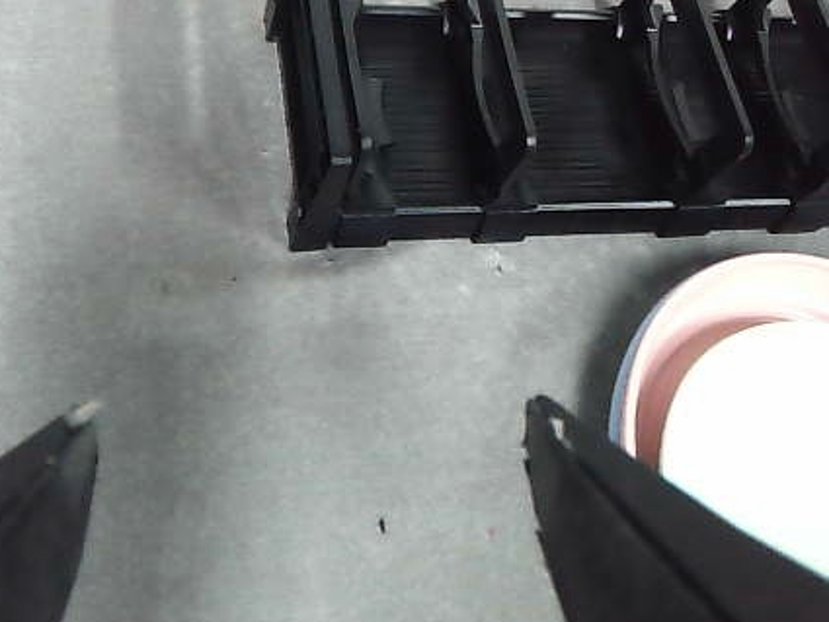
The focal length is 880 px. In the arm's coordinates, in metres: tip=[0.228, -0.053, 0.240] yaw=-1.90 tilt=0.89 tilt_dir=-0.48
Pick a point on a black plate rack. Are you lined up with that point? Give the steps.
Black plate rack: at (592, 137)
Going straight down, the gripper lands at: (203, 607)
Offset right in the picture: about 0.174 m
Offset up in the picture: about 0.209 m
Picture right, in the arm's axes = (cos(yaw), sin(yaw)) = (cos(-1.90), sin(-1.90)) = (-0.323, -0.946)
Picture up, in the arm's axes = (-sin(yaw), cos(yaw)) = (0.946, -0.323)
Move = offset right * picture right + offset up * picture up = 0.174 * (-0.323, -0.946) + 0.209 * (0.946, -0.323) = (0.142, -0.232) m
Goal = tip + move = (0.228, -0.053) + (0.142, -0.232) = (0.370, -0.285) m
Length of the move = sqrt(0.142^2 + (-0.232)^2) = 0.272 m
Lined up (within 0.02 m)? 0.272 >= 0.02, so no
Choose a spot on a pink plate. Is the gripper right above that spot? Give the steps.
Pink plate: at (728, 312)
Going straight down, the gripper lands at: (203, 607)
Offset right in the picture: about 0.223 m
Offset up in the picture: about 0.122 m
Picture right, in the arm's axes = (cos(yaw), sin(yaw)) = (cos(-1.90), sin(-1.90)) = (-0.323, -0.946)
Picture up, in the arm's axes = (-sin(yaw), cos(yaw)) = (0.946, -0.323)
Move = offset right * picture right + offset up * picture up = 0.223 * (-0.323, -0.946) + 0.122 * (0.946, -0.323) = (0.043, -0.250) m
Goal = tip + move = (0.228, -0.053) + (0.043, -0.250) = (0.271, -0.303) m
Length of the move = sqrt(0.043^2 + (-0.250)^2) = 0.254 m
Lined up (within 0.02 m)? 0.254 >= 0.02, so no
